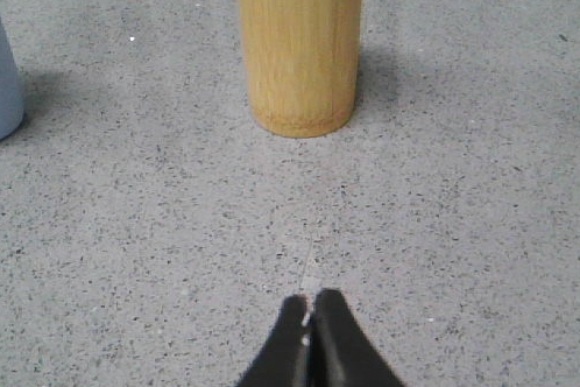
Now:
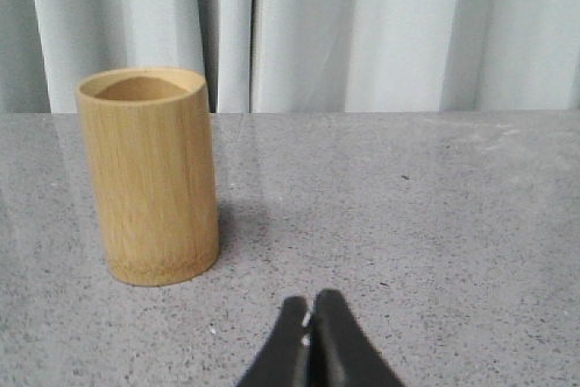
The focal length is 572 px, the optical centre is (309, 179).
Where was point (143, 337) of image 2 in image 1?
[282, 190]
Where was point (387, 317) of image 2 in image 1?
[515, 207]
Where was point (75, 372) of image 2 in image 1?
[224, 214]
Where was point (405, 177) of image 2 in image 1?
[564, 38]
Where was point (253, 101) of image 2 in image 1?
out of view
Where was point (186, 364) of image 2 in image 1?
[319, 223]
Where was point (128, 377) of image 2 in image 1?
[269, 227]
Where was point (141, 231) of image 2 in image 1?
[285, 89]
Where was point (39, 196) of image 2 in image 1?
[184, 18]
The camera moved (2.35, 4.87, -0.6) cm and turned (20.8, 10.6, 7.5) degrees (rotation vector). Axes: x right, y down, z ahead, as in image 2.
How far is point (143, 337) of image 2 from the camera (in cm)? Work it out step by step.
In image 1: (282, 190)
Lens distortion: small
Without the rotation = (282, 190) rotated by (-20.8, -10.6, -7.5) degrees = (183, 424)
Disparity in y = 424 − 337 = 87 px
Pixels from centre = 424 − 179 = 245 px
Depth = (focal length × move down − pixels from centre × move ahead) / disparity = (572 × 4.87 − 245 × (-0.6)) / 87 = (2785.64 − (-147)) / 87 = 2932.64 / 87 = 33.7 cm
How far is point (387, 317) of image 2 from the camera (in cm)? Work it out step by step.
In image 1: (515, 207)
Lens distortion: small
Without the rotation = (515, 207) rotated by (-20.8, -10.6, -7.5) degrees = (428, 399)
Disparity in y = 399 − 317 = 82 px
Pixels from centre = 399 − 179 = 220 px
Depth = (focal length × move down − pixels from centre × move ahead) / disparity = (572 × 4.87 − 220 × (-0.6)) / 82 = (2785.64 − (-132)) / 82 = 2917.64 / 82 = 35.6 cm
